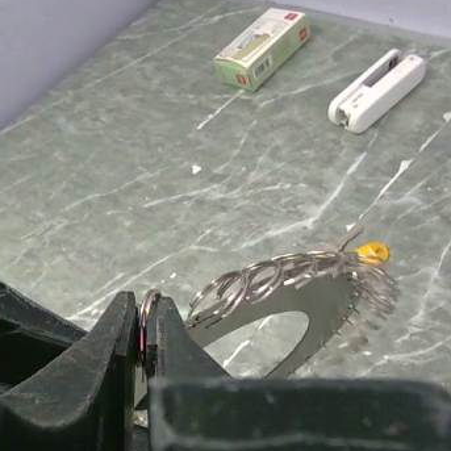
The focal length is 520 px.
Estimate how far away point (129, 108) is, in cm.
67.2
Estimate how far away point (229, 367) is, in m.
0.415
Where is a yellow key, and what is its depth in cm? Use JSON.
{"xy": [375, 253], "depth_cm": 43.0}
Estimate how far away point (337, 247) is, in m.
0.445
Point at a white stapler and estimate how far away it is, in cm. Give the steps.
Location: (389, 80)
Edge pixels: (339, 124), (417, 55)
Apparent span = √((417 - 339)² + (124 - 55)²) = 104 px
Physical span ≈ 10.2 cm
Depth = focal length · physical span / apparent span = 520 · 10.2 / 104 = 51.0 cm
